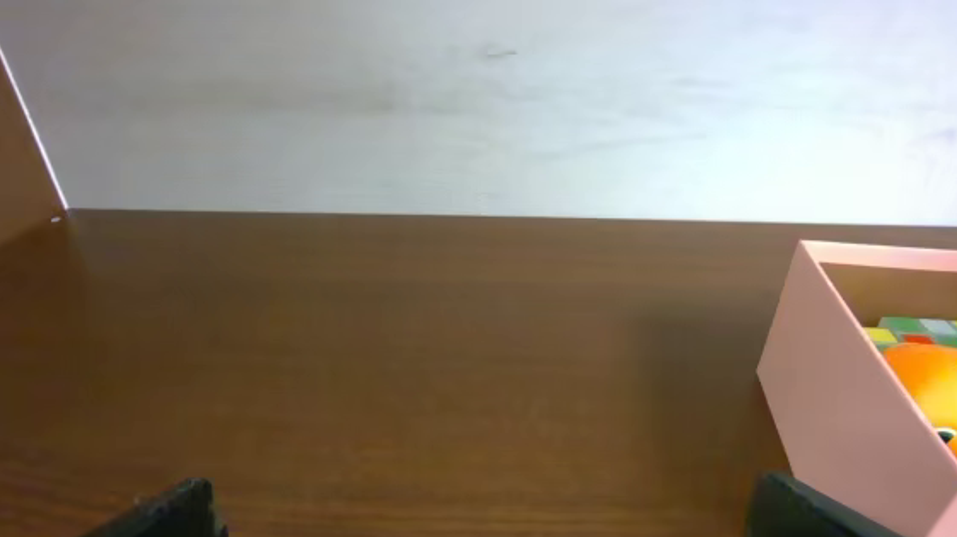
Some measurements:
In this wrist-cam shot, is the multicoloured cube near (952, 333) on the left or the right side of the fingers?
right
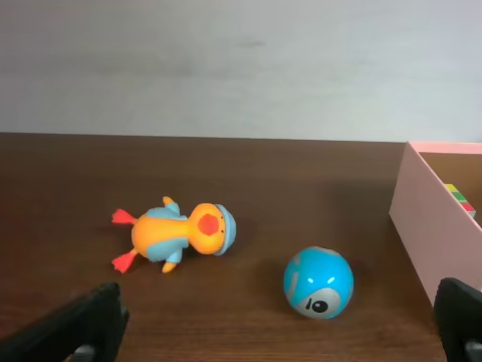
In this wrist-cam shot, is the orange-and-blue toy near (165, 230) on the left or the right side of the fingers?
left
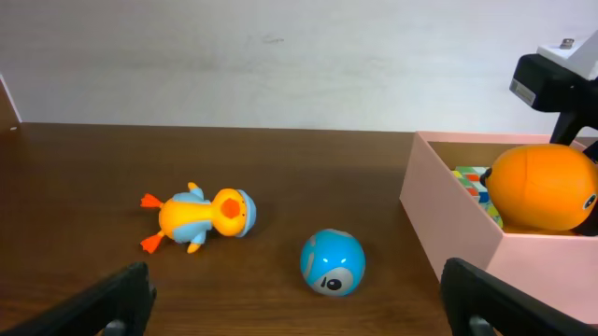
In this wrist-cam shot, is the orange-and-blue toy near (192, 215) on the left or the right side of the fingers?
left
